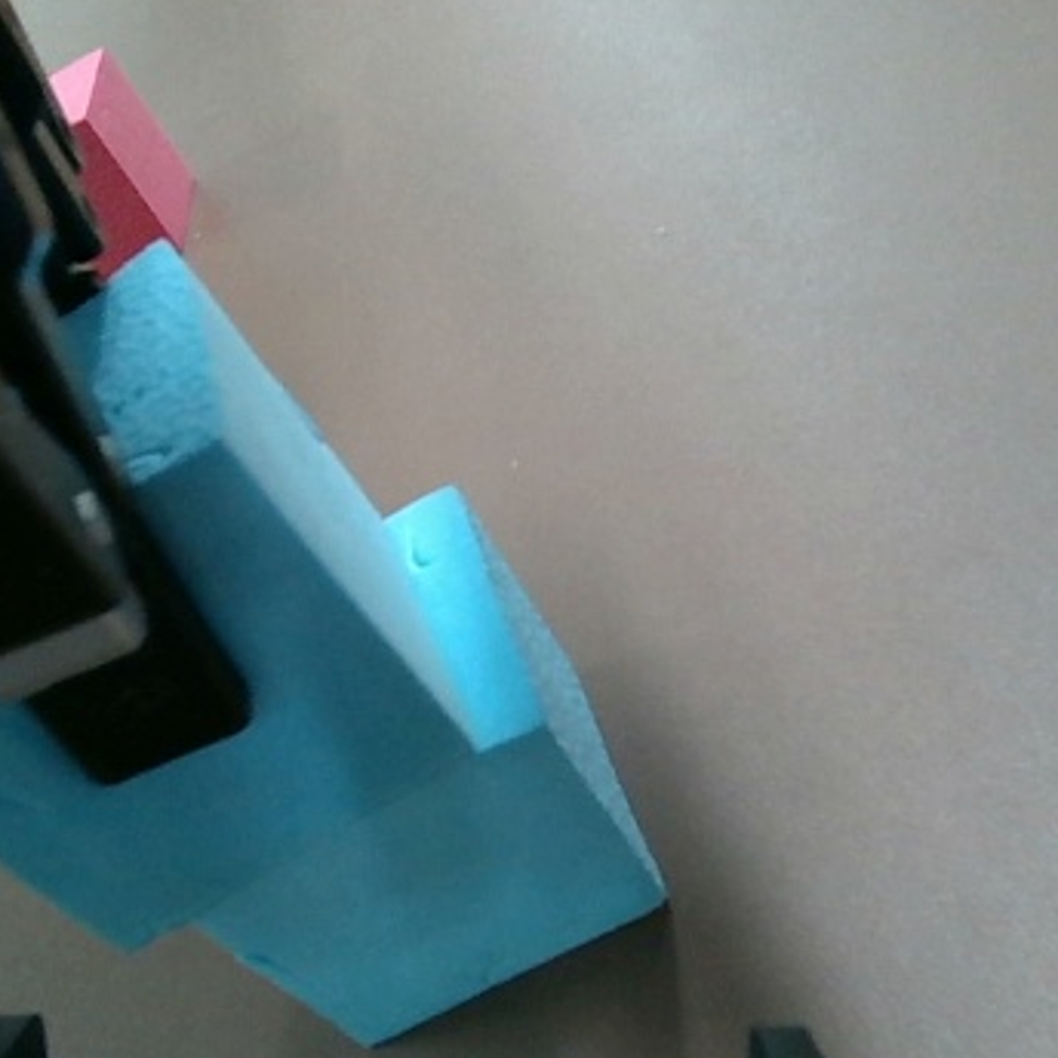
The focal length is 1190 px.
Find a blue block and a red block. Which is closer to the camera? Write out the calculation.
Blue block: at (413, 828), depth: about 17.6 cm
Red block: at (133, 173), depth: about 42.7 cm
Depths: 17.6 < 42.7
Closer: blue block
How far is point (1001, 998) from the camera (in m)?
0.177
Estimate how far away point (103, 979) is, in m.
0.250
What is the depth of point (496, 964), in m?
0.206
